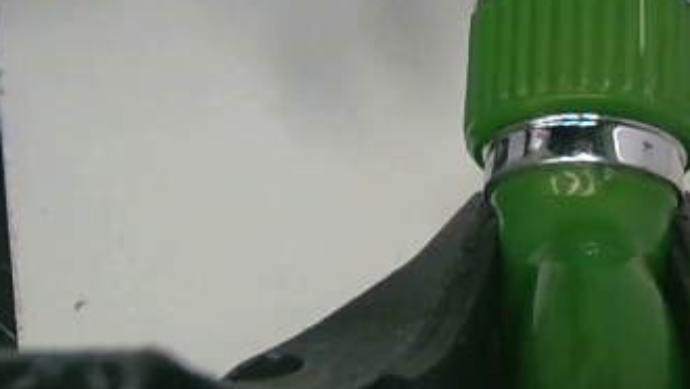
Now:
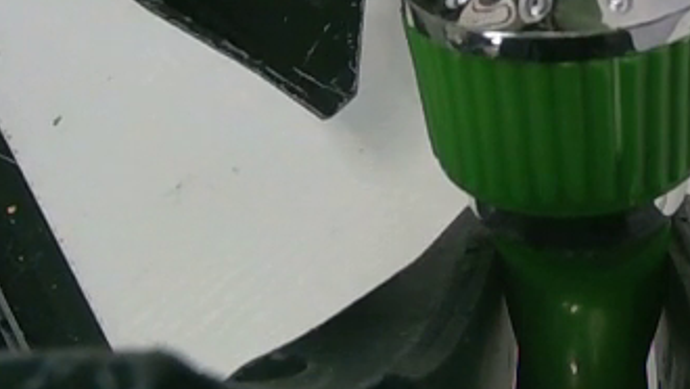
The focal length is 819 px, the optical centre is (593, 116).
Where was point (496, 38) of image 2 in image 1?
moved
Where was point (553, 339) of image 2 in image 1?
moved
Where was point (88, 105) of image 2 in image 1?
[117, 294]
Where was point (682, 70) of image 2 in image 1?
moved
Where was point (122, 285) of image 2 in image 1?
out of view
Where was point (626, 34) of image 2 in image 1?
moved
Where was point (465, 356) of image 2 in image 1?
on the gripper
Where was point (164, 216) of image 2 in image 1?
out of view
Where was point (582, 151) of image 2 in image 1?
moved
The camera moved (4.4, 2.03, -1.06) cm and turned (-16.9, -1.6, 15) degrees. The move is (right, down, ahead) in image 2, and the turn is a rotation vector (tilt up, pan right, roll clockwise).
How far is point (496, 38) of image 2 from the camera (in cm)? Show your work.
In image 1: it moved, so can't triangulate
Depth by eye ≈ 8.5 cm
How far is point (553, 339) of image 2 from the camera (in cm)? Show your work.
In image 1: it moved, so can't triangulate
Depth by eye ≈ 10.4 cm
